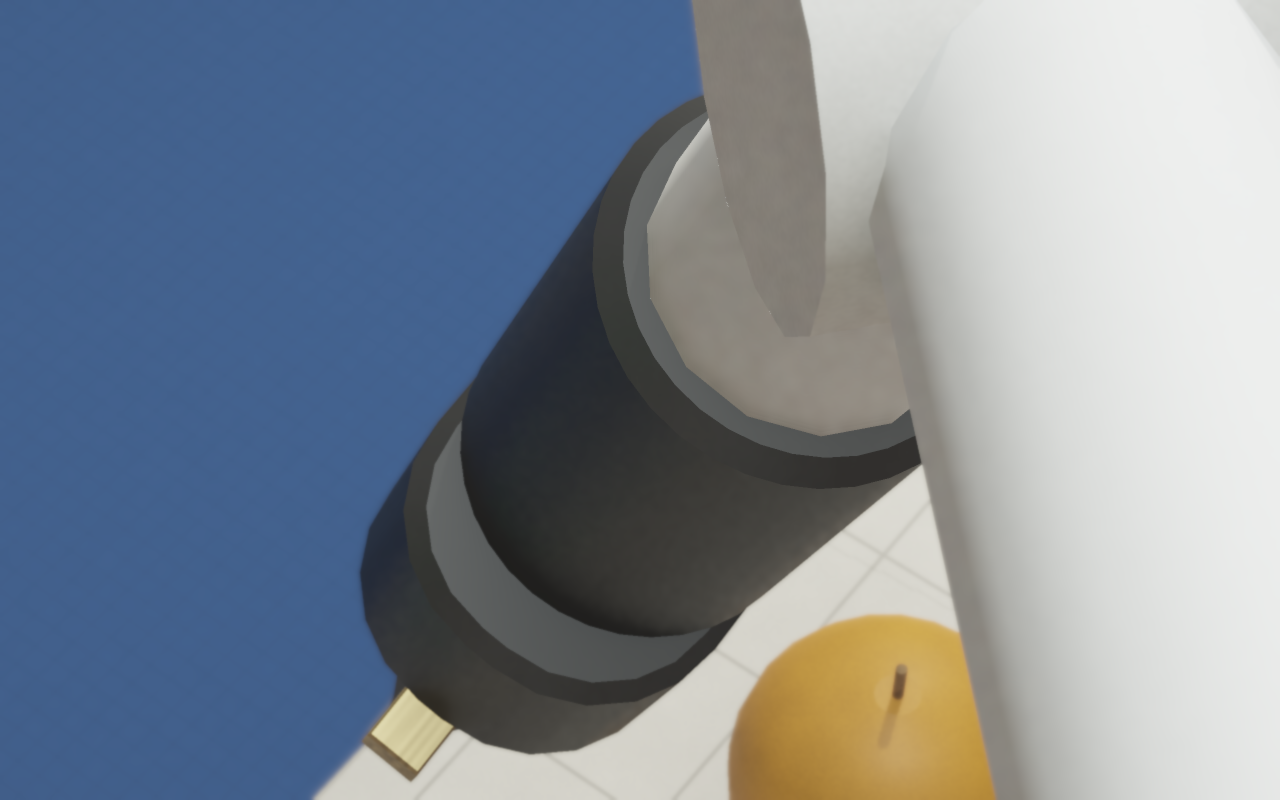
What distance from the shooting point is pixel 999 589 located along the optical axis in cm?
22.8

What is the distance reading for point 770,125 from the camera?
292 mm

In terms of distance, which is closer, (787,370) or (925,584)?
(787,370)

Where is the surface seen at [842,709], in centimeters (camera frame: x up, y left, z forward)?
(-6.5, -4.3, 63.0)

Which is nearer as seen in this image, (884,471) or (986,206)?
(986,206)

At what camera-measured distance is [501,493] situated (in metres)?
0.41

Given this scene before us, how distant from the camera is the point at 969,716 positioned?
24.83 inches

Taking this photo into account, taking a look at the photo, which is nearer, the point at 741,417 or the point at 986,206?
the point at 986,206

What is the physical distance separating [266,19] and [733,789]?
1.48 meters

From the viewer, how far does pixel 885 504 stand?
2.427ft

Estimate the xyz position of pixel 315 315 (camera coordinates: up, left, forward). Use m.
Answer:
(0.054, 0.207, 1.903)

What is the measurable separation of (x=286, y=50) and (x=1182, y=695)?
1877mm

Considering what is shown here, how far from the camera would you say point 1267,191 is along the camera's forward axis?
0.25 metres

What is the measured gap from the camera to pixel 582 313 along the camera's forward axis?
364mm

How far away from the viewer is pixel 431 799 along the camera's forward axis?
68.7 cm

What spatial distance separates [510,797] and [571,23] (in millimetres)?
1421

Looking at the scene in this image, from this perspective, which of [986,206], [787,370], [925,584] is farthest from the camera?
[925,584]

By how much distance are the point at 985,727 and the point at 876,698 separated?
405mm

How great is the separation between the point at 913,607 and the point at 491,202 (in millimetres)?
1266

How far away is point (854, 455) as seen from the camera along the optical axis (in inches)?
14.09

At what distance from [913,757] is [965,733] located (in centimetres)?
1.3

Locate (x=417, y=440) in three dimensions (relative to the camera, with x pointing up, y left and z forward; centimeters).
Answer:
(-2.5, 13.7, 184.4)

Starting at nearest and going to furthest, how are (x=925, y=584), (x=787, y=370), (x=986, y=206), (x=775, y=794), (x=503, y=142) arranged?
(x=986, y=206) < (x=787, y=370) < (x=775, y=794) < (x=925, y=584) < (x=503, y=142)
